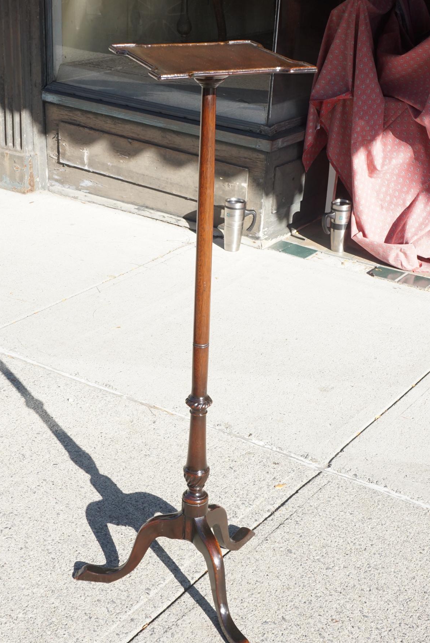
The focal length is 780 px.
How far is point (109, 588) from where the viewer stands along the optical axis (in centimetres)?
257

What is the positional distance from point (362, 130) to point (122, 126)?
186 centimetres

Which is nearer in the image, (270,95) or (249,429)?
(249,429)

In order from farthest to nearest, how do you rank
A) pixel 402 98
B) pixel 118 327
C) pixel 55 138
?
pixel 55 138
pixel 402 98
pixel 118 327

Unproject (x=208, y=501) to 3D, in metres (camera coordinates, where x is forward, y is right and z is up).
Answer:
(2.74, -0.02, -0.64)

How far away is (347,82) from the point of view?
525 cm

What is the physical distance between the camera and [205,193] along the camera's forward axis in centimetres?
217

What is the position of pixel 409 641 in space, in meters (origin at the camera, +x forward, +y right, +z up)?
(2.39, 0.60, -0.99)

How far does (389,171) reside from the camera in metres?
5.27

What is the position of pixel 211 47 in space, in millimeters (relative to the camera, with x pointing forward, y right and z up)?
(2253, -11, 785)

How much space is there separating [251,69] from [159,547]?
1.65 meters

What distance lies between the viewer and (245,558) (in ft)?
8.94

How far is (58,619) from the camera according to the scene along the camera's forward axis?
242cm

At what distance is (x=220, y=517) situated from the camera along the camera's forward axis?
2585 millimetres

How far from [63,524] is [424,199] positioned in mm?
3484

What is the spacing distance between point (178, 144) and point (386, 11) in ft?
5.62

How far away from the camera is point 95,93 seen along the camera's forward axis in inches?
241

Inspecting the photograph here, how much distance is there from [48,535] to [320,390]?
5.11ft

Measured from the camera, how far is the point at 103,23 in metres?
6.12

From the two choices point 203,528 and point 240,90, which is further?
point 240,90

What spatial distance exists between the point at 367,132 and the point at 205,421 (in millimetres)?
3332

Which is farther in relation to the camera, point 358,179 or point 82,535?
point 358,179

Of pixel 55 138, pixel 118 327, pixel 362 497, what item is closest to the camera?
pixel 362 497
